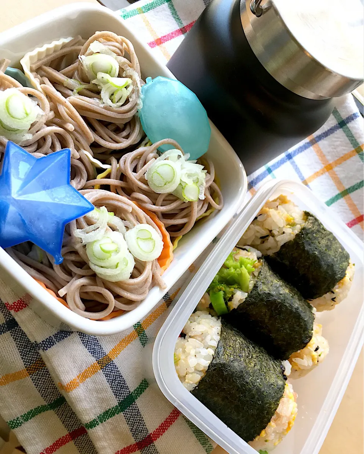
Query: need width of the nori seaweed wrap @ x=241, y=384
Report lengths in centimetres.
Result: 5.1 centimetres
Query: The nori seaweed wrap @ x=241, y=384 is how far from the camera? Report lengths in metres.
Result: Maybe 0.319 metres.
